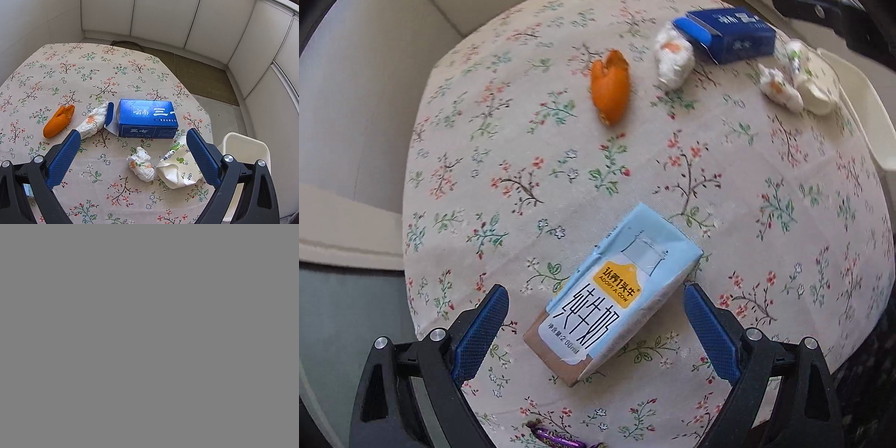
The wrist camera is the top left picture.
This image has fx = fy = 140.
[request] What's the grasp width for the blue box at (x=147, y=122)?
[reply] 2.8 inches
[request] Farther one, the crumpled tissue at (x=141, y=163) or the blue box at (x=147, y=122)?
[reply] The blue box
